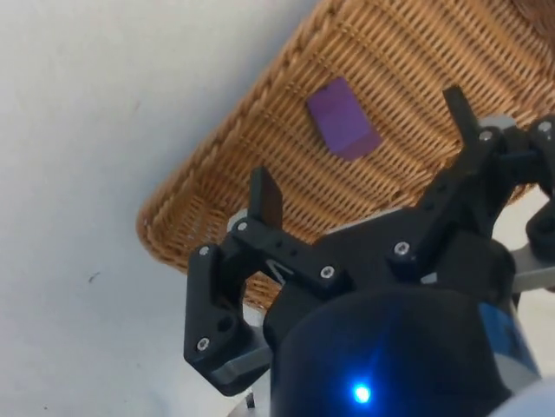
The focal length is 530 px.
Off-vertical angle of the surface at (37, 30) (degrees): 90
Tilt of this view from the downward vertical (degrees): 36
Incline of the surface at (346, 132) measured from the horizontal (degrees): 40
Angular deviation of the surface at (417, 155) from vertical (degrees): 85
